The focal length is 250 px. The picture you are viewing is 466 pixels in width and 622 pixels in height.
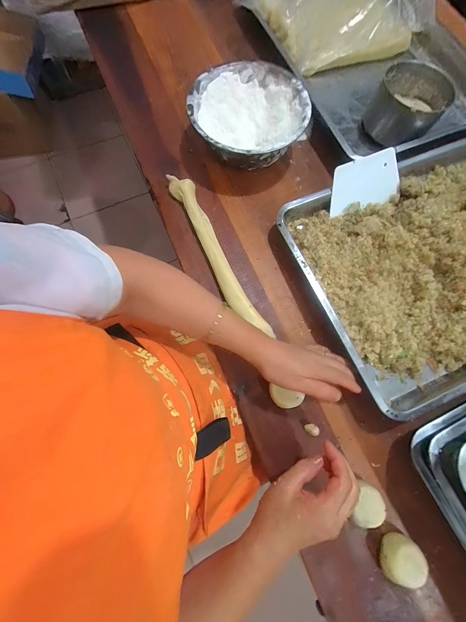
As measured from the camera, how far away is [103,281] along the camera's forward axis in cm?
23.9

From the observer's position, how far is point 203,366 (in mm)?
394

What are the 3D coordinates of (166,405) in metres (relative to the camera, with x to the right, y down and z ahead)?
(-0.065, 0.092, 0.243)

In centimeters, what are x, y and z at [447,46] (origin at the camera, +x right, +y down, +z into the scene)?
(52.1, -64.3, 60.4)

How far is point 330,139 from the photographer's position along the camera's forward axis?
0.579 metres

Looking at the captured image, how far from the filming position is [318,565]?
1.144ft

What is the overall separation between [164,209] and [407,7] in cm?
70.0

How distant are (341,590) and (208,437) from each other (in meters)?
0.283

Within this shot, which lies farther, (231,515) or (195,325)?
(231,515)

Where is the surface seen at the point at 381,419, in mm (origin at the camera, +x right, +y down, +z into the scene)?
(235, 173, 395)

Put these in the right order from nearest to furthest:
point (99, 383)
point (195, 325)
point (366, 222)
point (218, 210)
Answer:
1. point (99, 383)
2. point (195, 325)
3. point (366, 222)
4. point (218, 210)

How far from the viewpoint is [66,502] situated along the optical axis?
0.127 metres

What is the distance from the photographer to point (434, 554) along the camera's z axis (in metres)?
0.345

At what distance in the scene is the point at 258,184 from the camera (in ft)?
1.697

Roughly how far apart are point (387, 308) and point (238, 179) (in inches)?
14.94

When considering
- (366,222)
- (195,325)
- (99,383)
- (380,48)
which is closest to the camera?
(99,383)

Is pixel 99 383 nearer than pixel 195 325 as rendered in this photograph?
Yes

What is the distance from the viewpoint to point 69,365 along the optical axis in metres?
0.160

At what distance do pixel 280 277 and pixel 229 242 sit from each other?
12.0cm

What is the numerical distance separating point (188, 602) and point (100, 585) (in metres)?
0.212

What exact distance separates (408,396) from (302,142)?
541 millimetres

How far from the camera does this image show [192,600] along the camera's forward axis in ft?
0.874
